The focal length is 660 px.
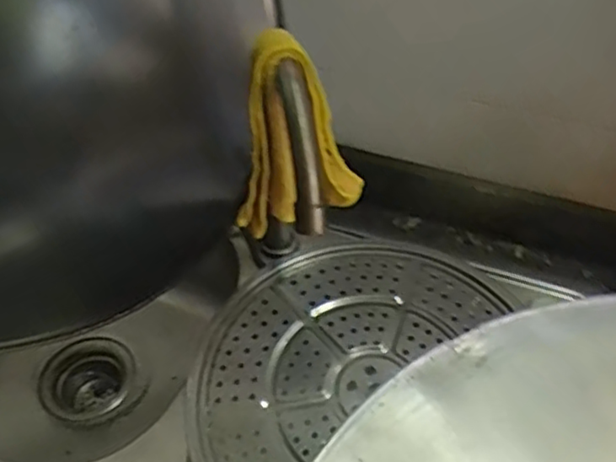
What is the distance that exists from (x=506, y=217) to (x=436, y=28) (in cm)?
24.8

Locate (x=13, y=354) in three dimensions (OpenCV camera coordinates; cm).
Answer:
(-33.6, 14.1, 75.4)

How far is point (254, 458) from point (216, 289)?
28.6cm

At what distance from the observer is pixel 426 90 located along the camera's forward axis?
0.819 m

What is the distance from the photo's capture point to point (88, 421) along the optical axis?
0.748 metres

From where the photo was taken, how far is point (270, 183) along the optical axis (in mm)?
496

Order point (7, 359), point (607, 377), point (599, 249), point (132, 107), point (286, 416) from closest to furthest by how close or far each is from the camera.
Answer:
point (607, 377) < point (286, 416) < point (599, 249) < point (7, 359) < point (132, 107)

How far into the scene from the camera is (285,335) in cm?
62.5

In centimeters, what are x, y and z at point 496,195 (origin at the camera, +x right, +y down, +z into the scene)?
(19.8, -3.8, 69.2)

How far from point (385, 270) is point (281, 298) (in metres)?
0.110

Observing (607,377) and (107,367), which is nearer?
(607,377)

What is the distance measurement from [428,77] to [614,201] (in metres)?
0.281

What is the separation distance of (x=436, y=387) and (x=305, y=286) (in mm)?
252

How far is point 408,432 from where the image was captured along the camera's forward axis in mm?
409

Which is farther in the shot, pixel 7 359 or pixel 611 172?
pixel 611 172

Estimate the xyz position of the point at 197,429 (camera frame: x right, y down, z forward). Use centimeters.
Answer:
(-9.6, 17.2, 57.2)

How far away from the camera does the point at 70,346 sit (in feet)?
2.581

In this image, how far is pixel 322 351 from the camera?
616 mm

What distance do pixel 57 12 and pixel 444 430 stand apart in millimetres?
816

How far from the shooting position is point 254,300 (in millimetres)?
652

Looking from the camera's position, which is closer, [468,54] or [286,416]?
[286,416]

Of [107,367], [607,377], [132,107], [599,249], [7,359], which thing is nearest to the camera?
[607,377]

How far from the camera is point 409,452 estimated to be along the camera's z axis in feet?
1.312
